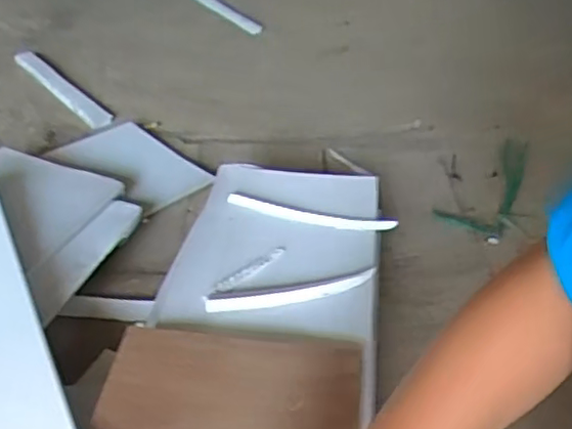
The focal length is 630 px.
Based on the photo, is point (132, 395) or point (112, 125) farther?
point (112, 125)

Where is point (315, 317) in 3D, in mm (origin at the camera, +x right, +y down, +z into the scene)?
(32, 109, 667)

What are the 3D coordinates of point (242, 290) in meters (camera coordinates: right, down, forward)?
(-0.047, 0.082, 0.683)

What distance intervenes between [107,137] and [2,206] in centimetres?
27.2

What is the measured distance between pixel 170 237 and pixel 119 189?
93mm

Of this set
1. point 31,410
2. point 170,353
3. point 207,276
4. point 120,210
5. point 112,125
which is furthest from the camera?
point 112,125

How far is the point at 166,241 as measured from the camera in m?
0.860

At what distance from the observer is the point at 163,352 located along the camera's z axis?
0.586m

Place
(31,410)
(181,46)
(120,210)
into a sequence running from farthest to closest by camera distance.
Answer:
(181,46) > (120,210) > (31,410)

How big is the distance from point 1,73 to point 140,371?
84.0cm

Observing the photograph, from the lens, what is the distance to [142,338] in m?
0.595

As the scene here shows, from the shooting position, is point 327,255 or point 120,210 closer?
point 327,255

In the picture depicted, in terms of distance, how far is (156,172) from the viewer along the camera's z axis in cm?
98.9

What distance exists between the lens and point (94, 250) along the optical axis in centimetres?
75.9

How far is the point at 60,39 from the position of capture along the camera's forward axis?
1.316 m

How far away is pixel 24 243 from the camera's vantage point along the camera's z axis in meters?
0.745

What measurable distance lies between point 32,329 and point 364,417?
0.319 metres

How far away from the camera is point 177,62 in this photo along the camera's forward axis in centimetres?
123.5

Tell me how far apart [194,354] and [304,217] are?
253 millimetres

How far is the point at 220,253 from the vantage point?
727 mm

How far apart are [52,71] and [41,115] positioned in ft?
0.390

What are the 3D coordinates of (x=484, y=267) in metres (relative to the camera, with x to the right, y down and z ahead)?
(0.270, 0.072, 0.852)
